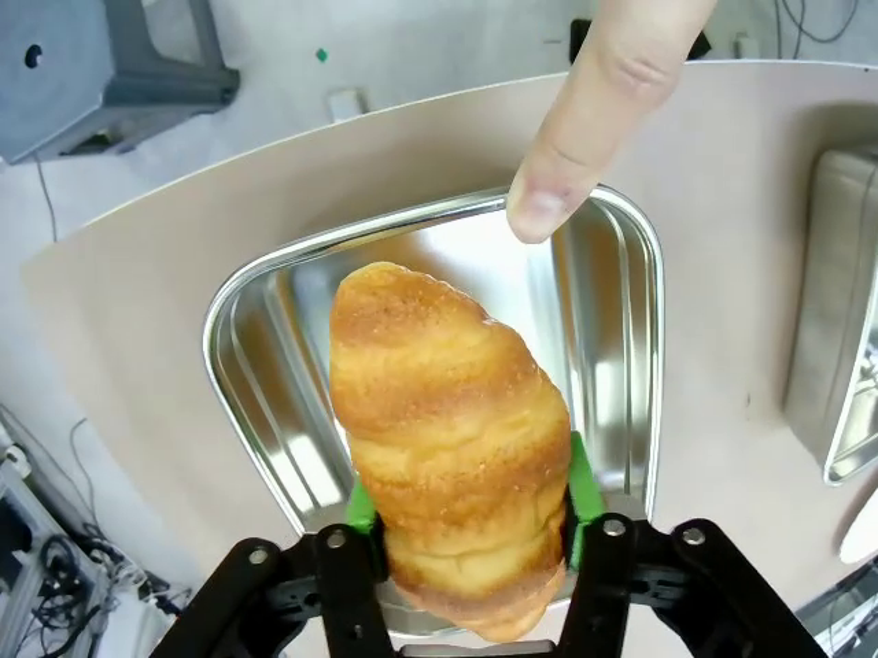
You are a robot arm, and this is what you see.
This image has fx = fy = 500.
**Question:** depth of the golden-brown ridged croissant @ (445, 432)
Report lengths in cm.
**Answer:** 10.4 centimeters

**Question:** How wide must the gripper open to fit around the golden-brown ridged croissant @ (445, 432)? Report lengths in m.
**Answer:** 0.052 meters

